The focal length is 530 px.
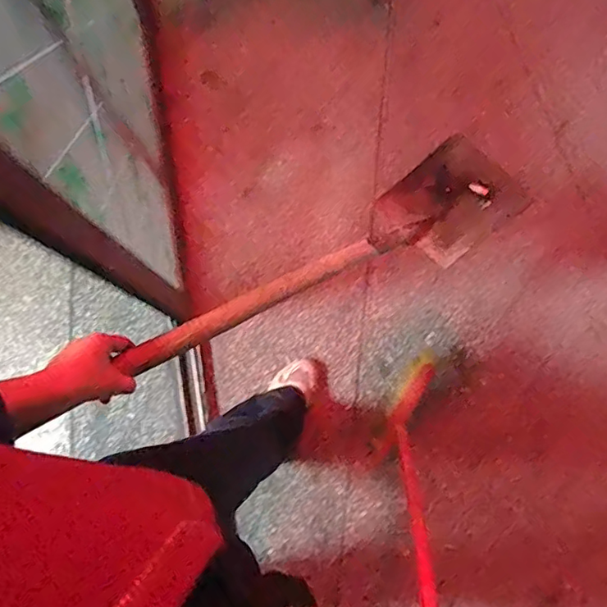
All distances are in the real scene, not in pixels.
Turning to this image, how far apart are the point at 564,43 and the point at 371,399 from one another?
1.109 meters

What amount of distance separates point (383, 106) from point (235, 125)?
399mm

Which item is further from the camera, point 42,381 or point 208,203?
point 208,203

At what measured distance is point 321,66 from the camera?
1.426m

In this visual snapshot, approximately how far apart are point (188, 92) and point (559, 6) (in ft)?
3.495

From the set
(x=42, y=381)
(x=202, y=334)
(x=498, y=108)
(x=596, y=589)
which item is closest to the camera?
(x=42, y=381)

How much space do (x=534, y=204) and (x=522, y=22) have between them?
1.795ft

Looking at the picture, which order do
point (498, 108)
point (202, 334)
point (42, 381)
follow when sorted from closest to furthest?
1. point (42, 381)
2. point (202, 334)
3. point (498, 108)

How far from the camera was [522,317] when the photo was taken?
1291 millimetres

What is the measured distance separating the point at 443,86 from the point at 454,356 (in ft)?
2.374

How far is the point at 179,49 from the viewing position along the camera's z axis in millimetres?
1390

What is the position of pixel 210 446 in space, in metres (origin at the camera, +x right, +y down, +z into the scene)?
(-0.189, 0.291, 1.073)

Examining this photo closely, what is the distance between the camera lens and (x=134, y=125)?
1.021 m

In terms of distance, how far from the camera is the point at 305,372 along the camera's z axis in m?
1.224

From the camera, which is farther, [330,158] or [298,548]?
[330,158]

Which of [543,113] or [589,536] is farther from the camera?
[543,113]

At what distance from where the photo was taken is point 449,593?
1.213 metres

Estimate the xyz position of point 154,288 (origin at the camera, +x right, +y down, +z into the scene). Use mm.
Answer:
(-220, -22, 781)

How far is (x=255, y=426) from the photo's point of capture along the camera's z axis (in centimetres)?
109.4

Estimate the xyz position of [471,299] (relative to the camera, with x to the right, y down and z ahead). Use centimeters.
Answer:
(41.1, -0.9, 129.2)

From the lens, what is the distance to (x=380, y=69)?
1.422m

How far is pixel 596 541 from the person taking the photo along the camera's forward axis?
3.930 feet

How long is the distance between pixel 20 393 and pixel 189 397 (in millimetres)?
804
